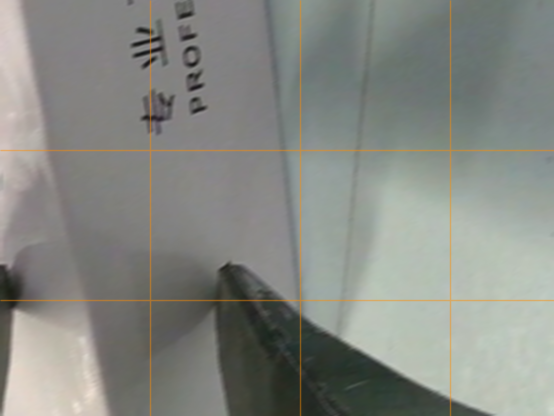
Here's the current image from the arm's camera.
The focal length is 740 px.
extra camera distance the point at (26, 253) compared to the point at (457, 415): 50 mm
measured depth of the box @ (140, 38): 126 mm
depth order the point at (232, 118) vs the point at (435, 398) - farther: the point at (232, 118)
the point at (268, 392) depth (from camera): 101 mm
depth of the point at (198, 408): 151 mm
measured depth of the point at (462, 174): 144 mm
